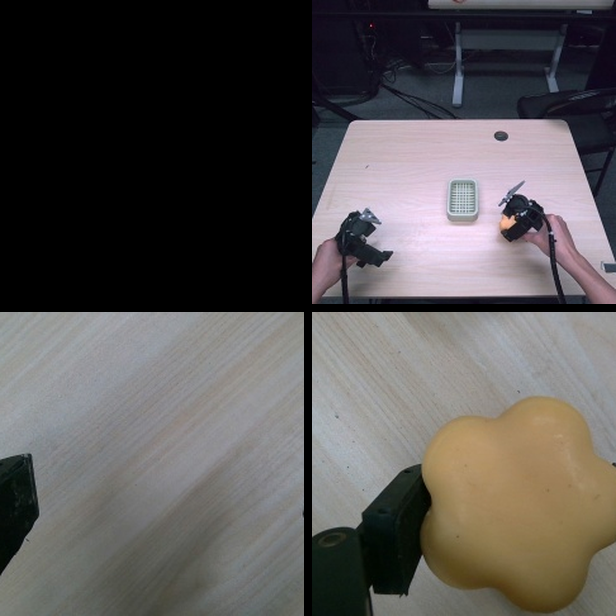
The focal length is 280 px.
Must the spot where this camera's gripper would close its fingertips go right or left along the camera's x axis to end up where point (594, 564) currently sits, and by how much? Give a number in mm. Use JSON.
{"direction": "right", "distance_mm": 41}

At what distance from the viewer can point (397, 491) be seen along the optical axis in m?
0.078

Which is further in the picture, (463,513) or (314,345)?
(314,345)

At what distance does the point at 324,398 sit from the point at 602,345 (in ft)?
0.454

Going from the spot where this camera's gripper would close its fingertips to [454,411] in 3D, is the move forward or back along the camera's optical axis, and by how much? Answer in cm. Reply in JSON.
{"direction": "forward", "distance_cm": 2.3}

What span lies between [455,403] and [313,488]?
0.077 metres

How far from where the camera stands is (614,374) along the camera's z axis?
5.13 inches

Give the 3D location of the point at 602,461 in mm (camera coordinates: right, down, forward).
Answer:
(39, -1, 74)

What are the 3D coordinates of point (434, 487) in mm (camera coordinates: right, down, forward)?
(-8, 6, 78)

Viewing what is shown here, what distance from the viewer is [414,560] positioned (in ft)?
0.256

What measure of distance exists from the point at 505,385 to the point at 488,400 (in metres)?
0.011

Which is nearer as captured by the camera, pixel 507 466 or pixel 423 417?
pixel 507 466

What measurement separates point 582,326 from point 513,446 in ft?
0.324

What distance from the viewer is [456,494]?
0.074m

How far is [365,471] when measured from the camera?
0.135 metres

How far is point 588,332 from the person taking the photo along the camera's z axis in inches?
5.19

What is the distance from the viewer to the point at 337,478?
13.6cm

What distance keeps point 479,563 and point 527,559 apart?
0.041ft

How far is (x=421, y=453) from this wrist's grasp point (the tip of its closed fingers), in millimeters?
49

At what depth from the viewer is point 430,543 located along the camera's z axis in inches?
3.05

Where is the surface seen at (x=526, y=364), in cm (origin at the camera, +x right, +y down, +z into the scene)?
(3.1, -4.9, 13.3)

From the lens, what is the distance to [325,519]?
0.444 feet

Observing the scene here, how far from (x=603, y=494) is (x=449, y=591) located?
92mm

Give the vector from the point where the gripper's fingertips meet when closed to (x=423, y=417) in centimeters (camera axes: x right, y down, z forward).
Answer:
(-4.1, -2.9, 2.4)

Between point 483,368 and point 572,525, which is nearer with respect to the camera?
point 572,525
